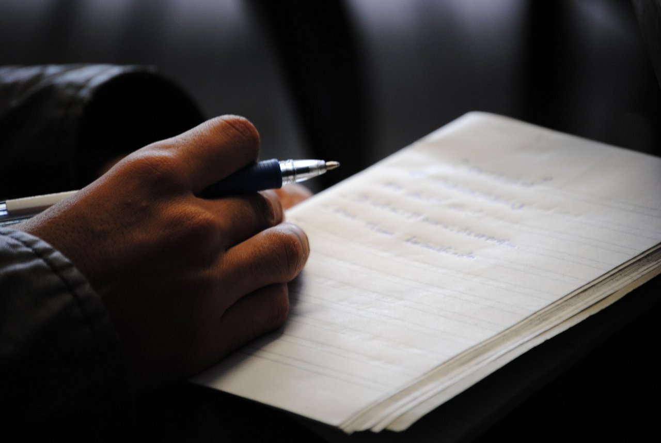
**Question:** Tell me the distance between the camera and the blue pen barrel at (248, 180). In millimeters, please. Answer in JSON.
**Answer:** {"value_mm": 338}

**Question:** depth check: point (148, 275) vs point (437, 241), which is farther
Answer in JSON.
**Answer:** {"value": "point (437, 241)"}

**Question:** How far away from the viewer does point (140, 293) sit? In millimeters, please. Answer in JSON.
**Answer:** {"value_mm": 302}

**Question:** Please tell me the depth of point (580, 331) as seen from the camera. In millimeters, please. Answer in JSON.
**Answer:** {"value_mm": 315}

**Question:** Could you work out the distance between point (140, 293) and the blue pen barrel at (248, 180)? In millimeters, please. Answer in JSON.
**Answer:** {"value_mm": 64}

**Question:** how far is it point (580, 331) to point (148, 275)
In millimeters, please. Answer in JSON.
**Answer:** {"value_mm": 153}

